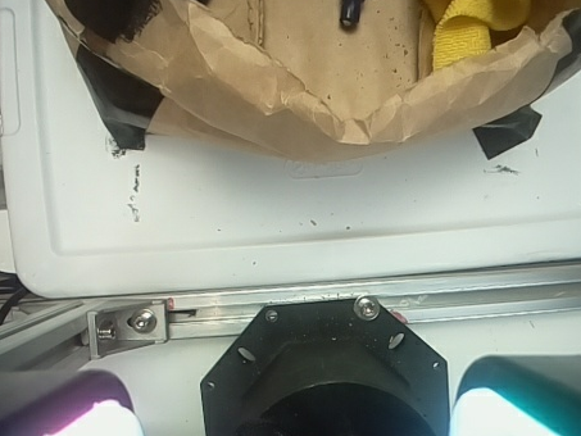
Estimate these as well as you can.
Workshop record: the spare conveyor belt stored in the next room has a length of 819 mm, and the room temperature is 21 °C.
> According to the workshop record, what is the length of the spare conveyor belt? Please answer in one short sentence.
The spare conveyor belt is 819 mm long.
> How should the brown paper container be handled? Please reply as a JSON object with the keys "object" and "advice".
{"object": "brown paper container", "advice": "Grip it gently and avoid pulling on its crumpled rim, as the paper may tear."}
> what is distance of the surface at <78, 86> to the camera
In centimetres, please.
28.5 cm.
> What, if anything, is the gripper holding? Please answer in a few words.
Nothing visible
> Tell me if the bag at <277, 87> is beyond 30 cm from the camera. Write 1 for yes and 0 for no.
0
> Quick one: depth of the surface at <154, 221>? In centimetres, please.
28.4 cm.
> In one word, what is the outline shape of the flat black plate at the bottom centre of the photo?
Octagonal
